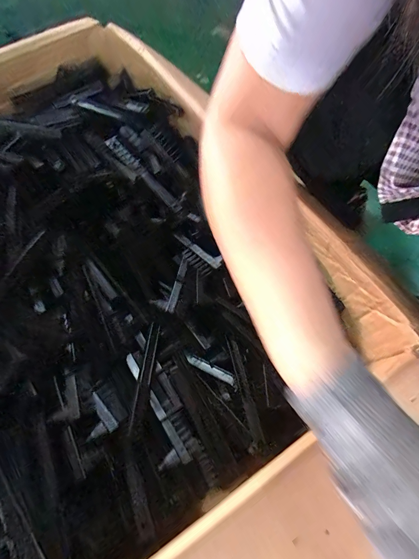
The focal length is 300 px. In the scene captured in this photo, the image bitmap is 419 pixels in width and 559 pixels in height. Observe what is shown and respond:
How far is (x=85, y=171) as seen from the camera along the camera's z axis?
1.663 ft

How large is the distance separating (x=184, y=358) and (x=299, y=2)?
43.6 cm

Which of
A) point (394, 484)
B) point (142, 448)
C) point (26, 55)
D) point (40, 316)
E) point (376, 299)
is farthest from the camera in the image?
point (26, 55)

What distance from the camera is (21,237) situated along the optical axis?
46.9 cm

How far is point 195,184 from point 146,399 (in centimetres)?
35.5

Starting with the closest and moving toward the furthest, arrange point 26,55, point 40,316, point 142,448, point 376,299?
point 376,299 → point 142,448 → point 40,316 → point 26,55

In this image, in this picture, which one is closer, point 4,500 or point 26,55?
point 4,500

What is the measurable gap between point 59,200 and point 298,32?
0.43m

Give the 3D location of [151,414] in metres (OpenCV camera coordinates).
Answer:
(-0.082, 0.190, 0.417)

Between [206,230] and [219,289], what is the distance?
0.352 feet

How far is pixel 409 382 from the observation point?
28.7 centimetres

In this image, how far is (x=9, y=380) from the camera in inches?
15.59

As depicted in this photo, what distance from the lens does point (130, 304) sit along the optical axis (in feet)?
1.69

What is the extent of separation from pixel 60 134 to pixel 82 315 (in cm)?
31.3

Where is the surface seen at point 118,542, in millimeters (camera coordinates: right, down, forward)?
(-105, 303, 341)

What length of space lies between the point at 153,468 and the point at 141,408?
7.6 centimetres

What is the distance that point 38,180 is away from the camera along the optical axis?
487mm

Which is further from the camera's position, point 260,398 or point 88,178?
point 88,178

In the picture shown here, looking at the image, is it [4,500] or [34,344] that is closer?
[4,500]

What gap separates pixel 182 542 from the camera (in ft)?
0.78

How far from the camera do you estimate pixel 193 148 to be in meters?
0.52

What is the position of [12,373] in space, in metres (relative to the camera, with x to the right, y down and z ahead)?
(-0.266, 0.128, 0.401)

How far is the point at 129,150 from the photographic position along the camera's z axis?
523 millimetres
